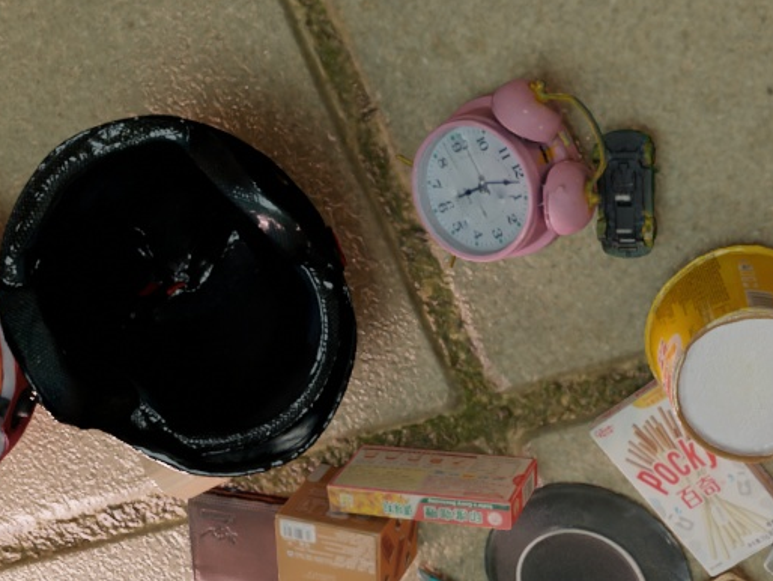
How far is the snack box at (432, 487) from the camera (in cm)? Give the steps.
Edge pixels: (331, 478), (531, 495)
Real size ~ 16.4 cm
Apparent size = sqrt((531 - 331)**2 + (495 - 478)**2) = 201 px
Focal length ~ 1380 px
Distance = focal length * real size / apparent size = 1380 * 16.4 / 201 = 112.6 cm
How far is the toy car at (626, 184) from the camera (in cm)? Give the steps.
Edge pixels: (626, 127), (625, 257)
Real size ~ 9.2 cm
Apparent size = sqrt((626 - 625)**2 + (257 - 127)**2) = 130 px
Distance = focal length * real size / apparent size = 1380 * 9.2 / 130 = 97.7 cm
